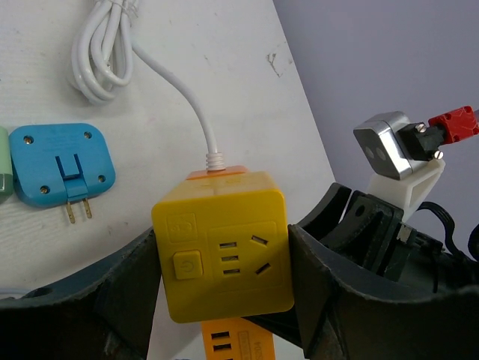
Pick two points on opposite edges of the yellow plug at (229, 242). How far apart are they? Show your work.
True span ≈ 5.7 cm
Opposite edges: (158, 251), (288, 235)
Span in pixels = √((288 − 158)² + (251 − 235)²) = 131 px
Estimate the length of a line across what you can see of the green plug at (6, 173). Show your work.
True span ≈ 4.4 cm
Opposite edges: (6, 130), (6, 199)
Span in pixels = 199 − 130 = 69 px
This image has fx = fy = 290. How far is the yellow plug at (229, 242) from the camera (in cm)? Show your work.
Distance = focal length × true span / span in pixels = 290 × 5.7 / 131 = 12.6 cm
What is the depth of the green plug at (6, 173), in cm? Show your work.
Distance = focal length × true span / span in pixels = 290 × 4.4 / 69 = 18.5 cm
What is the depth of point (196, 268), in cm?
12.7
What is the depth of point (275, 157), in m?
0.446
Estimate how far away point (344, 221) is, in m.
0.179
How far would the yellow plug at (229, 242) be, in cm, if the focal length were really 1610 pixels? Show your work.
Distance = focal length × true span / span in pixels = 1610 × 5.7 / 131 = 70.1 cm
